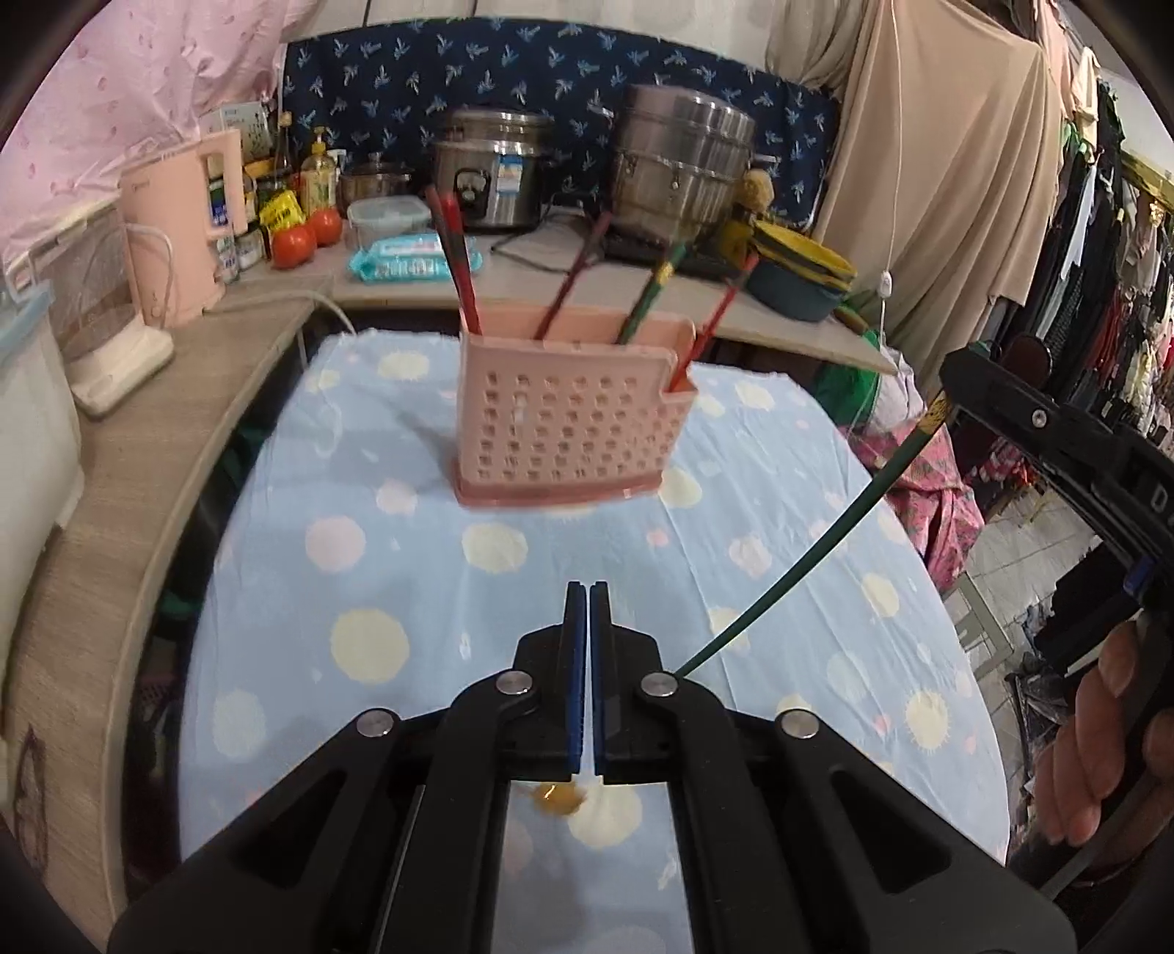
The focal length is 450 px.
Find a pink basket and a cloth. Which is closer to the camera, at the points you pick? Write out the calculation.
Pink basket: pixel (572, 415), depth ≈ 31.6 cm
Cloth: pixel (356, 591), depth ≈ 27.3 cm
Compare the depths: 27.3 < 31.6
Answer: cloth
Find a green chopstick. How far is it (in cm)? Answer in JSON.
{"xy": [662, 273], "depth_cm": 31.9}
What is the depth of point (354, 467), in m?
0.343
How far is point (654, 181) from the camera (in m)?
0.676
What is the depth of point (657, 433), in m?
0.359
